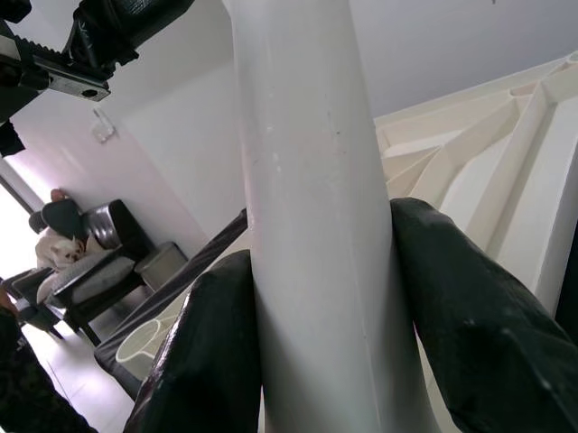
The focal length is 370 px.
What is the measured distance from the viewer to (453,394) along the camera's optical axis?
0.060m

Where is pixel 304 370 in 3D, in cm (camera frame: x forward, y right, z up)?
(6.9, 0.3, -3.0)

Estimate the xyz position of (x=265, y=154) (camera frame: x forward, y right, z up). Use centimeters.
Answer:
(8.1, -0.5, 1.2)

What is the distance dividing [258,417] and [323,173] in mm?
50

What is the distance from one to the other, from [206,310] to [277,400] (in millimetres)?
24

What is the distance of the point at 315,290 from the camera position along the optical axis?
7.1cm

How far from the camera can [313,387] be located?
68 mm

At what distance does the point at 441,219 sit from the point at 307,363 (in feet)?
0.133

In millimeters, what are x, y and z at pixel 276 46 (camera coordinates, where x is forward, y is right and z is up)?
(84, -3, 38)

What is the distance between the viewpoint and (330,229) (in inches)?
2.87

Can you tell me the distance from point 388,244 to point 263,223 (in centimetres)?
2.7

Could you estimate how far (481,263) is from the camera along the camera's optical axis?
6.2cm

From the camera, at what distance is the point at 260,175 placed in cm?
8.2

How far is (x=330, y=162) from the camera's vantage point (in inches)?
2.99

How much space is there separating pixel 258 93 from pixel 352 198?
0.033 meters

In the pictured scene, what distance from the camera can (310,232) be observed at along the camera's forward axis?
0.240 feet

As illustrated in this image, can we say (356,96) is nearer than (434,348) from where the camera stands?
No

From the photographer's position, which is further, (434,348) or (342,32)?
(342,32)

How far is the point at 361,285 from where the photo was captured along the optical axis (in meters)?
0.071
